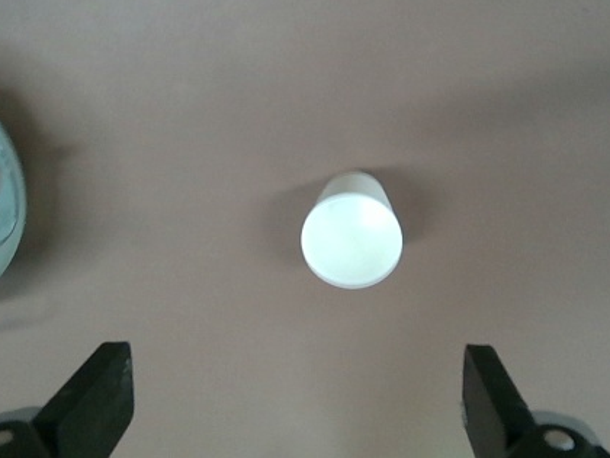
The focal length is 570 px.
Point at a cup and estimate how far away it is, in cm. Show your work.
Location: (352, 234)
Edge pixels: (303, 256), (392, 211)
Span in the image = √((392 - 303)² + (256 - 211)²) = 100 px
Actual span ≈ 7.6 cm
Depth = focal length × actual span / span in the image = 570 × 7.6 / 100 = 43.3 cm
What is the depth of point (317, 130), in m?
0.492
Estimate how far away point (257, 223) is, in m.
0.522
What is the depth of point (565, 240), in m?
0.515
